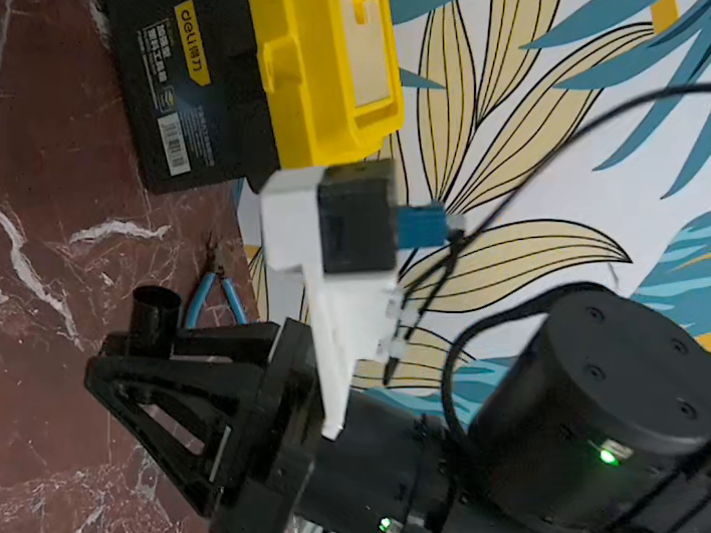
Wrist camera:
Operator: the depth at the spot at pixel (211, 494)?
Robot: 0.266 meters
Operator: What distance separates the spot at pixel (298, 126) from the camera?
Robot: 0.485 meters
Operator: Which has the larger depth value, the spot at pixel (643, 64) or the spot at pixel (26, 475)?
Robot: the spot at pixel (643, 64)
Operator: How far is the spot at pixel (211, 494) from the spot at pixel (298, 126)?
Robot: 0.282 meters
Operator: Which one's nearer, the spot at pixel (570, 209) or the spot at pixel (146, 489)?
Robot: the spot at pixel (146, 489)
Operator: How far apart are the spot at pixel (146, 489) and the spot at pixel (643, 64) in real space, point to point?
Robot: 0.504 meters
Operator: Work out how far the spot at pixel (126, 472) is from the camera's viewpoint.
Robot: 0.481 meters
